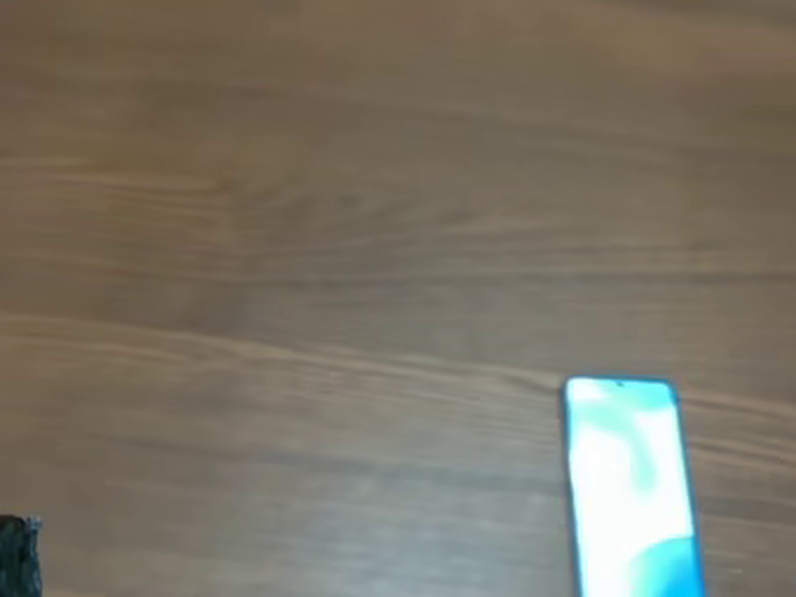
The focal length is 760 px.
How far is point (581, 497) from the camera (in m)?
0.469
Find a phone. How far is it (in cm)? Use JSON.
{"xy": [642, 591], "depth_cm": 44.6}
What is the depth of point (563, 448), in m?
0.486
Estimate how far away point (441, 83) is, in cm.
61.0
